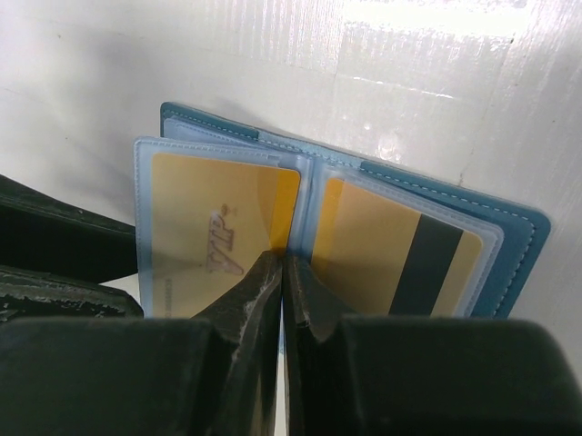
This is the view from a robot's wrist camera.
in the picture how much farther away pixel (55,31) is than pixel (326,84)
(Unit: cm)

7.1 centimetres

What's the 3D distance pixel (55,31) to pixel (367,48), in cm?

18.1 centimetres

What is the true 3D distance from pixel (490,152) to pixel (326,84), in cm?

5.7 centimetres

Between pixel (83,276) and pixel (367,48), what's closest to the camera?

pixel (367,48)

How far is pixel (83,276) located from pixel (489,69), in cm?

16.5 centimetres

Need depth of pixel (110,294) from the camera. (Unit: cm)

11.8 centimetres

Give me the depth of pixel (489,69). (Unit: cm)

9.8 centimetres

